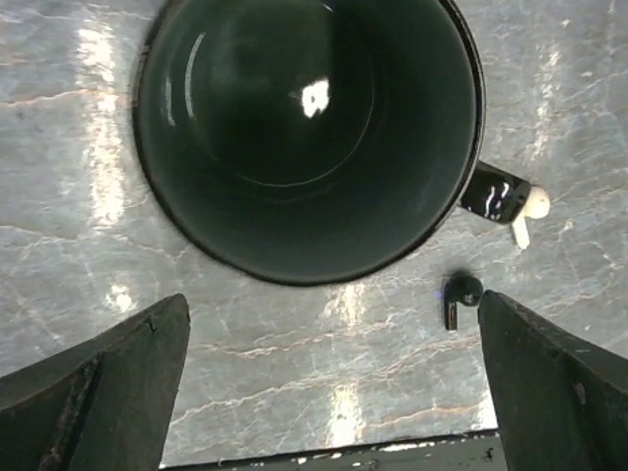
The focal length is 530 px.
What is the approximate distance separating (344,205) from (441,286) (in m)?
0.097

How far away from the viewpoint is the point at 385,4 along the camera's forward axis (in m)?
0.159

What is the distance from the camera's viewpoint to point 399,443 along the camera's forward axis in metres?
0.290

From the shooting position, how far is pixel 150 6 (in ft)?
0.640

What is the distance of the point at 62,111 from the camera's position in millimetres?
202

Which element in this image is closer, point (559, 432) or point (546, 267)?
point (559, 432)

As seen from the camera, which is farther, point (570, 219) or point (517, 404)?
point (570, 219)

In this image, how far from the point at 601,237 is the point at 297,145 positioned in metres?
0.168

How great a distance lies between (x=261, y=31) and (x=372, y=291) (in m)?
0.126

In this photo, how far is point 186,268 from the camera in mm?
232

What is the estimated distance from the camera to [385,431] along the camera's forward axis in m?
0.285

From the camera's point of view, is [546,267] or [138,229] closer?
[138,229]

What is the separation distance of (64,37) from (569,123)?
215 mm

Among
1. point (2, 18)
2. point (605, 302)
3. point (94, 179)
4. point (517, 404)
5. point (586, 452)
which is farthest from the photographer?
point (605, 302)

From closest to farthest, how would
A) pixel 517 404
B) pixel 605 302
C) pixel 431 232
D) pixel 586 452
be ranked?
pixel 586 452 < pixel 517 404 < pixel 431 232 < pixel 605 302

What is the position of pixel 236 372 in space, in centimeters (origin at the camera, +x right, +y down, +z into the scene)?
(-3.7, 6.6, 25.5)

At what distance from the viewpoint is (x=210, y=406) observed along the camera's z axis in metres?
0.259

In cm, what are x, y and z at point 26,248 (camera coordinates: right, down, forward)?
(-11.5, 0.5, 21.8)

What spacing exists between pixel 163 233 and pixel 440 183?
124mm

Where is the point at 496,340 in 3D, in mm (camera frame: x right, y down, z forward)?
(46, 27, 132)

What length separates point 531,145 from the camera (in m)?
0.242

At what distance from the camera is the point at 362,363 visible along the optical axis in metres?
0.267

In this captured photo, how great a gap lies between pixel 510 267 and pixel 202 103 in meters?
0.167
